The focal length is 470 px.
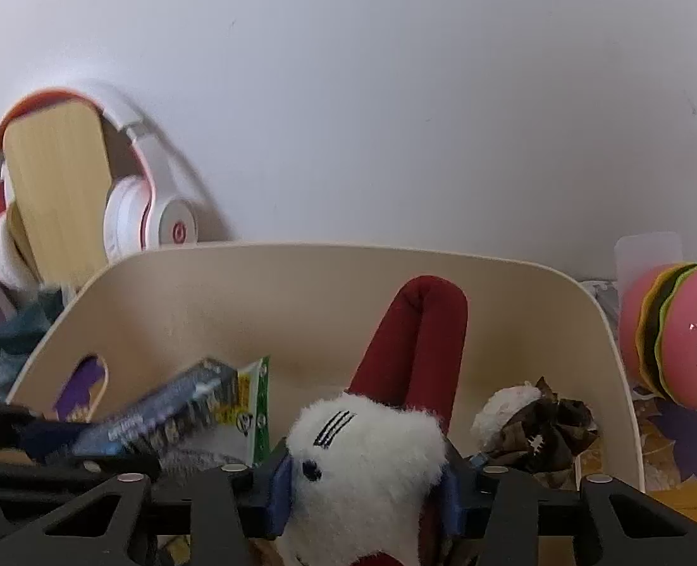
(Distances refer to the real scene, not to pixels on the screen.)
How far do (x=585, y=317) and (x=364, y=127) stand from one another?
0.204 metres

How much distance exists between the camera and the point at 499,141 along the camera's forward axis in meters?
0.314

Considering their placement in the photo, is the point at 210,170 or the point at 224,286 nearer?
the point at 224,286

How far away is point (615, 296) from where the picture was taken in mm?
336

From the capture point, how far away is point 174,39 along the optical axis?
0.992 feet

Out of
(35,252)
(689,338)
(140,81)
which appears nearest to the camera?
(689,338)

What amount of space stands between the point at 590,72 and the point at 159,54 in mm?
309

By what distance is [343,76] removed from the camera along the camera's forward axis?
1.005 feet

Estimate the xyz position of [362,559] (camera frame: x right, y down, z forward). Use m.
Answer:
(0.003, 0.068, 0.102)

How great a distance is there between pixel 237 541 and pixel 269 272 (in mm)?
215

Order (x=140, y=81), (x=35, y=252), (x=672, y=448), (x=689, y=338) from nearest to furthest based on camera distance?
(x=689, y=338) < (x=672, y=448) < (x=140, y=81) < (x=35, y=252)

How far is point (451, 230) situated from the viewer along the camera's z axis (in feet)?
1.210

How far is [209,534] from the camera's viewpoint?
0.067 m

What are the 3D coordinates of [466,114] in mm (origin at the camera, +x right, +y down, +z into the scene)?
(80, -119, 307)

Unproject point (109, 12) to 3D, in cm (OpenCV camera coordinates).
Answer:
(-18.6, -21.7, 28.9)

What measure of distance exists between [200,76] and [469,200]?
225mm

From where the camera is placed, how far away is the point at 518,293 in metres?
0.239

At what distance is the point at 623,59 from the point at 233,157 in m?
0.299

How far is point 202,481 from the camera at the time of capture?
86mm

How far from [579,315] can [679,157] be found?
0.613 ft

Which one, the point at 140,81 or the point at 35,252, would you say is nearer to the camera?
the point at 140,81

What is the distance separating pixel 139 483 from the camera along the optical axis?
81 mm

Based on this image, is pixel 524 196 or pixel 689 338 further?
pixel 524 196
